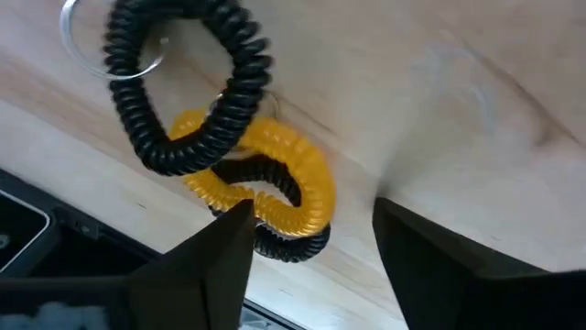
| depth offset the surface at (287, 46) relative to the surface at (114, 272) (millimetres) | -118 |
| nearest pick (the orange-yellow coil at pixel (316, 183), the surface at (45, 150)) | orange-yellow coil at pixel (316, 183) |
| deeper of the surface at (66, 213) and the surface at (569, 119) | surface at (66, 213) |
